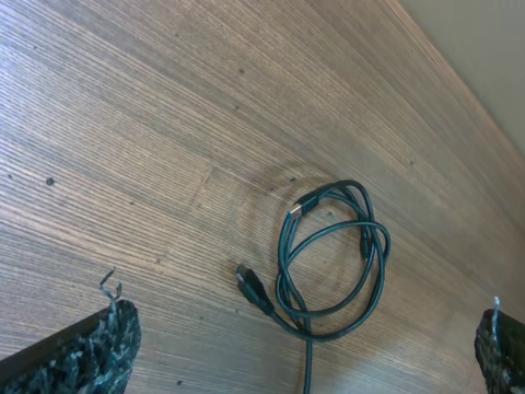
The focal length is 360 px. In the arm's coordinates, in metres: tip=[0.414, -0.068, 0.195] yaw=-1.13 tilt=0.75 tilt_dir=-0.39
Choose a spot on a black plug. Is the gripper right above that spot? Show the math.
Black plug: pixel (251, 286)
Spot straight below the gripper: (156, 245)
Gap right in the picture ≈ 0.075 m
Gap up in the picture ≈ -0.038 m
Picture right, in the arm's axes = (cos(yaw), sin(yaw)) = (cos(-1.13), sin(-1.13)) = (0.427, -0.904)
Picture up, in the arm's axes = (-sin(yaw), cos(yaw)) = (0.904, 0.427)
Move = gap right × picture right + gap up × picture up = 0.075 × (0.427, -0.904) + (-0.038) × (0.904, 0.427) = (-0.002, -0.084) m
Target = tip + move = (0.414, -0.068) + (-0.002, -0.084) = (0.412, -0.152) m
Length of the move = √((-0.002)² + (-0.084)²) = 0.084 m
Lined up (within 0.02 m)? 0.084 ≥ 0.02, so no
